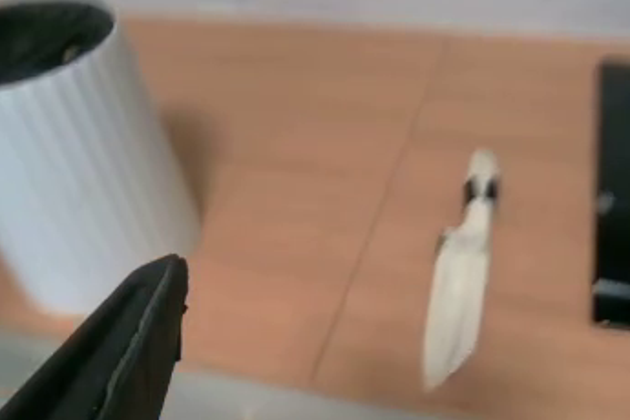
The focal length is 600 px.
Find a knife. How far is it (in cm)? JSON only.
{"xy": [462, 247], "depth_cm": 50.0}
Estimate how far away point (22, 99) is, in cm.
35.9
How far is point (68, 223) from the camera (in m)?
0.423
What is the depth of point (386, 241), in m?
0.529
